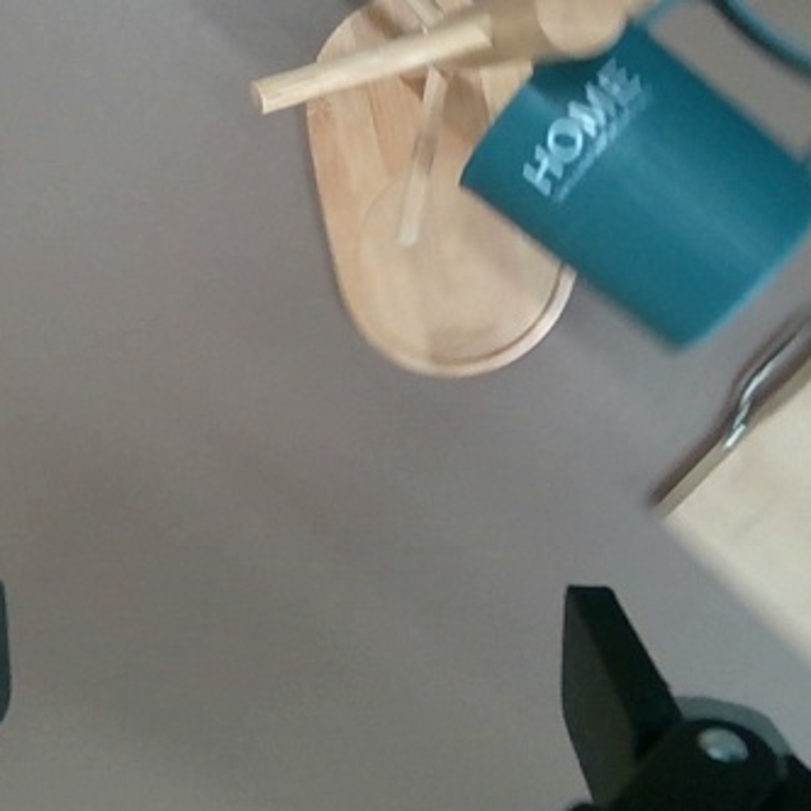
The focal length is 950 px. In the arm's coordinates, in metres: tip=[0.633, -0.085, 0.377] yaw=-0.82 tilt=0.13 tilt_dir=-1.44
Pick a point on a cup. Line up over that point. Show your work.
Cup: pixel (619, 161)
Where the gripper would land: (253, 284)
Offset right in the image ≈ 0.112 m
Offset up in the image ≈ 0.076 m
Image right, in the arm's axes = (cos(yaw), sin(yaw)) = (cos(-0.82), sin(-0.82)) = (0.682, -0.731)
Image up, in the arm's axes = (-sin(yaw), cos(yaw)) = (0.731, 0.682)
Move = offset right · image right + offset up · image up = 0.112 · (0.682, -0.731) + 0.076 · (0.731, 0.682) = (0.132, -0.030) m
Target = tip + move = (0.633, -0.085) + (0.132, -0.030) = (0.765, -0.115) m
Length of the move = √(0.132² + (-0.030)²) = 0.135 m
Already lined up (within 0.02 m)? 0.135 ≥ 0.02, so no
